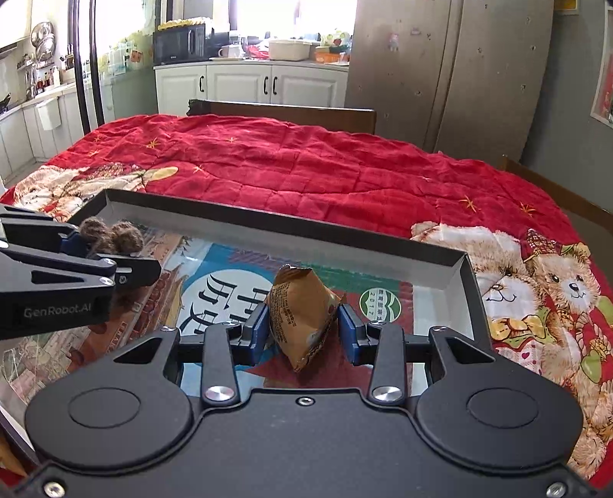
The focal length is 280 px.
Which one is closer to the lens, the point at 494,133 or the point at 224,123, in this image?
the point at 224,123

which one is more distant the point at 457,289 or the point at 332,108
the point at 332,108

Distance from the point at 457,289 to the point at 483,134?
1253 millimetres

